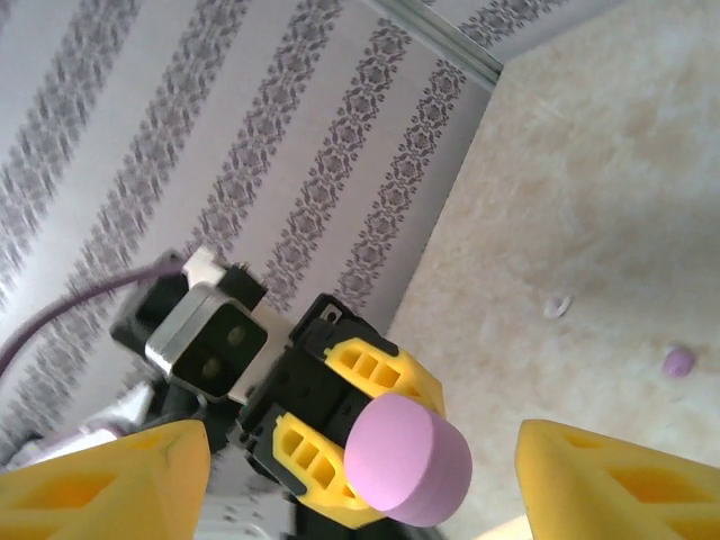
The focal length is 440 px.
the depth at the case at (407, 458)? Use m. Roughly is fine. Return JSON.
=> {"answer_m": 0.15}
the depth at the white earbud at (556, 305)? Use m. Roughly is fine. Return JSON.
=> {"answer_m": 0.48}
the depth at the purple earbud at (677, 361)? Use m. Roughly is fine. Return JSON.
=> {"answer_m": 0.34}
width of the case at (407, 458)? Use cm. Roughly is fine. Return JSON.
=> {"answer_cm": 5}
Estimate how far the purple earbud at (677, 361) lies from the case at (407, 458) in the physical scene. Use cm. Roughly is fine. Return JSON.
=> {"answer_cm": 30}
